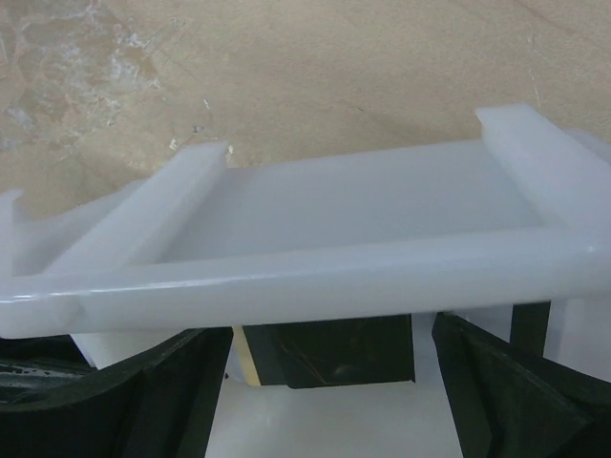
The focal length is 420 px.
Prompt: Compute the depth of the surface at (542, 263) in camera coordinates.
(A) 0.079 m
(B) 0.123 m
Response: (A) 0.079 m

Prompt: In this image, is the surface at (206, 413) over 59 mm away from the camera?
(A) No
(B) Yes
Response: (B) Yes

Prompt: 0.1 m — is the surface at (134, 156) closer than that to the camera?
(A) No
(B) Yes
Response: (A) No

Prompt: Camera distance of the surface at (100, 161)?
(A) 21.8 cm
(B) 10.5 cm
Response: (A) 21.8 cm

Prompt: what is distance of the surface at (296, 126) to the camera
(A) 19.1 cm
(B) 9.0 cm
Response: (A) 19.1 cm

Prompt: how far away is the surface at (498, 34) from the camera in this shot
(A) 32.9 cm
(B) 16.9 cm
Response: (B) 16.9 cm

